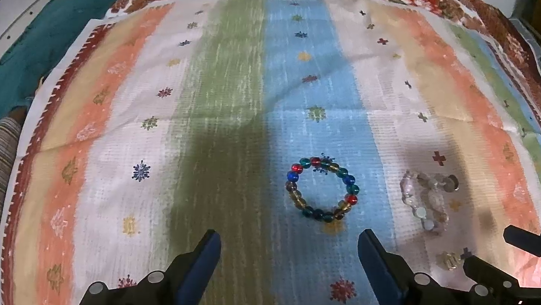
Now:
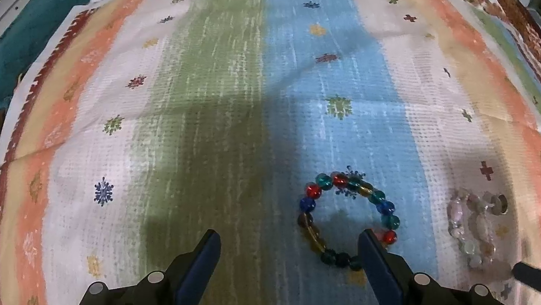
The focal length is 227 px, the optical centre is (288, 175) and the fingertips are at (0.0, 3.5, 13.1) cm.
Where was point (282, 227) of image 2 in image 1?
[276, 192]
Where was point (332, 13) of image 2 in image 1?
[317, 41]
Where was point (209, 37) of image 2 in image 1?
[221, 61]
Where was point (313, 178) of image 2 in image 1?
[297, 161]
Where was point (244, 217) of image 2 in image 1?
[249, 185]
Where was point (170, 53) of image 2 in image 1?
[190, 72]
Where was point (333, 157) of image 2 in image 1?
[312, 147]
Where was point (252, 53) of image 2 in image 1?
[255, 75]
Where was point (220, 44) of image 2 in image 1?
[230, 68]
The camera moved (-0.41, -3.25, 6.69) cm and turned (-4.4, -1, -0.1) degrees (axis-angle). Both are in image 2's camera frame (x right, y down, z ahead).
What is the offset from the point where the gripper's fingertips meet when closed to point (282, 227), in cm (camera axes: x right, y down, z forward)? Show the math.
Match in image 1: (276, 192)
Lens distortion: small
Without the rotation = (276, 192) rotated by (4.4, 1, 0.1) degrees = (280, 175)
Shift in y = 175 - 227 = -52 px
Pixels from centre = 175 - 175 = 0 px
Depth = (focal length * move down - pixels from centre * move ahead) / shift = (227 * (-3.25) - 0 * 6.69) / (-52) = (-737.75 - 0) / (-52) = -737.75 / (-52) = 14.2 cm
Right of the camera = (x - centre x) * depth / focal length = (282 - 288) * 14.2 / 227 = -0.4 cm
Down from the camera = (y - centre y) * depth / focal length = (227 - 175) * 14.2 / 227 = 3.3 cm
From the fingertips = (right, down, depth) - fingertips = (-0.4, 3.3, 14.2) - (0.0, 3.5, 13.1) = (-0.4, -0.2, 1.1) cm
Between the fingers? maybe
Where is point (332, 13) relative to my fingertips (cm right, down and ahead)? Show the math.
Match in image 1: (317, 41)
Lens distortion: too large to triangulate
Depth: about 22.0 cm
Right of the camera: about 5.3 cm
Down from the camera: about -19.7 cm
From the fingertips = (right, down, depth) - fingertips = (5.3, -19.7, 22.0) - (0.0, 3.5, 13.1) = (5.3, -23.2, 8.9) cm
Between the fingers? no
